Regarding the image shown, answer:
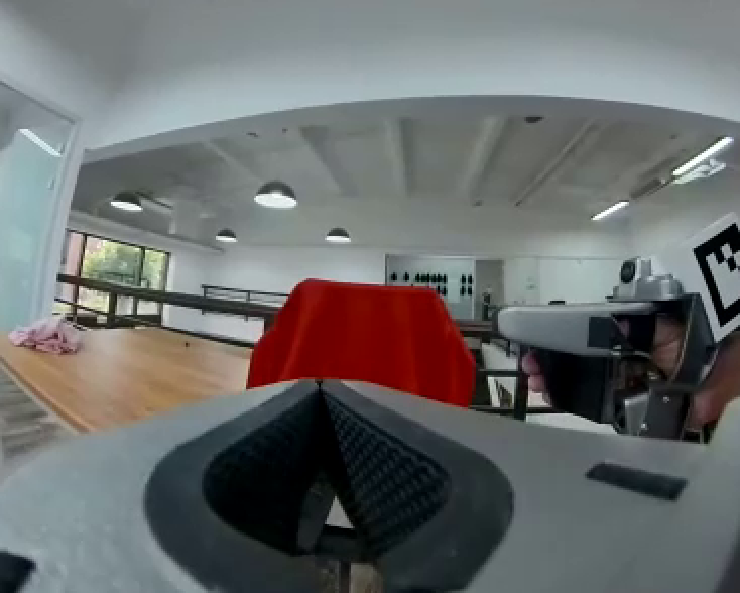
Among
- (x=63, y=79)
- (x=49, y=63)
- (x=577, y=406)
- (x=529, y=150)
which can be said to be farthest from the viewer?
(x=529, y=150)

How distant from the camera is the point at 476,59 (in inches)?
56.52

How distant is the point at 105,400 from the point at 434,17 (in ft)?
8.302

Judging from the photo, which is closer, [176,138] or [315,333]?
[315,333]

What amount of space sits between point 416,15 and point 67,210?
3225mm

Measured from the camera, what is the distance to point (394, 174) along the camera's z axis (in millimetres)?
6177

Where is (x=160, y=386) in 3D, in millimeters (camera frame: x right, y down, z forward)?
(-626, 306, 807)

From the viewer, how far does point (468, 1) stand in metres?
1.441

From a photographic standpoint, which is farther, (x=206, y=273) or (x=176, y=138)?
(x=206, y=273)

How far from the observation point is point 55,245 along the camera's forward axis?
1723 millimetres

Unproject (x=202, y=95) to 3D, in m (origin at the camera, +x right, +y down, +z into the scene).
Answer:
(-1.201, -1.449, 1.682)

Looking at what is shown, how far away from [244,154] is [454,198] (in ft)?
16.121

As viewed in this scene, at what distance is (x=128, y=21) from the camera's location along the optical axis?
5.446 feet

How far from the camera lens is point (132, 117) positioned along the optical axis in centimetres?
178.5

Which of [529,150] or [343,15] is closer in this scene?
[343,15]

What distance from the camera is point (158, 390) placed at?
30.58 inches

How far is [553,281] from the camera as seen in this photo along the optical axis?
270.81 inches

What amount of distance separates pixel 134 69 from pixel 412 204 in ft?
20.639

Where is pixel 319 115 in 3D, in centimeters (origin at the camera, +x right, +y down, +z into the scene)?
(-28.6, -111.3, 164.3)

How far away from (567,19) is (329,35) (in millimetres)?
1636

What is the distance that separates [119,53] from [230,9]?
4.547 ft

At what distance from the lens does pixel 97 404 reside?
1.894 ft

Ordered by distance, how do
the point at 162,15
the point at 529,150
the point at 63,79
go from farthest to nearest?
the point at 529,150, the point at 162,15, the point at 63,79
